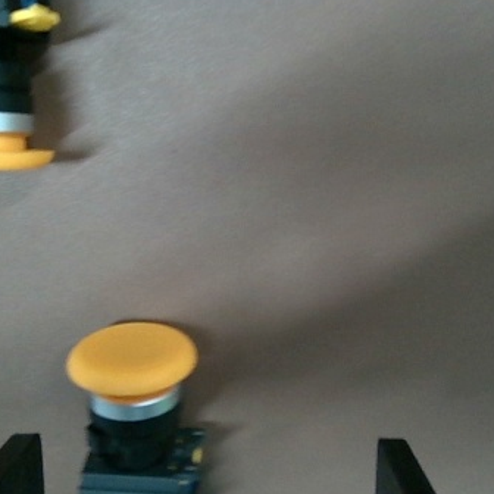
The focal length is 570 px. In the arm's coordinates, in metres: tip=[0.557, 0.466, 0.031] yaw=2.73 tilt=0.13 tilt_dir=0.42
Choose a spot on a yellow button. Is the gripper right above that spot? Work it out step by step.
Yellow button: pixel (125, 360)
Going straight down, the gripper lands at: (229, 389)
Offset right in the picture ≈ -0.029 m
Offset up in the picture ≈ 0.021 m
Picture right, in the arm's axes = (cos(yaw), sin(yaw)) = (cos(2.73), sin(2.73)) = (-0.916, 0.400)
Picture up, in the arm's axes = (-sin(yaw), cos(yaw)) = (-0.400, -0.916)
Move = offset right × picture right + offset up × picture up = -0.029 × (-0.916, 0.400) + 0.021 × (-0.400, -0.916) = (0.018, -0.031) m
Goal = tip + move = (0.557, 0.466) + (0.018, -0.031) = (0.575, 0.435) m
Length of the move = √(0.018² + (-0.031)²) = 0.036 m
Lined up (within 0.02 m)? 0.036 ≥ 0.02, so no
